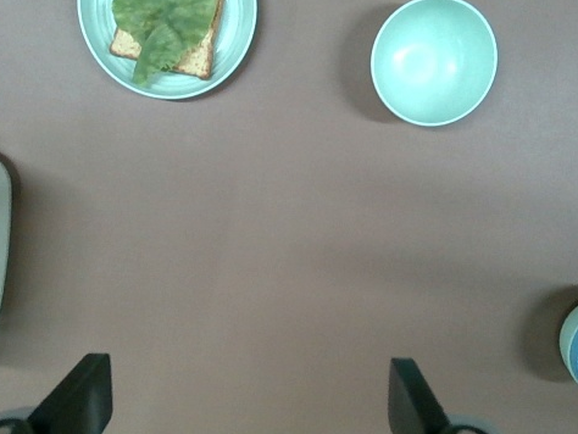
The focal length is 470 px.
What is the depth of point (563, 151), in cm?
57.5
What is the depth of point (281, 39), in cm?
55.2
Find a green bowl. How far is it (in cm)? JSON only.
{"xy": [435, 56], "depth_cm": 54.1}
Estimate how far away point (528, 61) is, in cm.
55.5
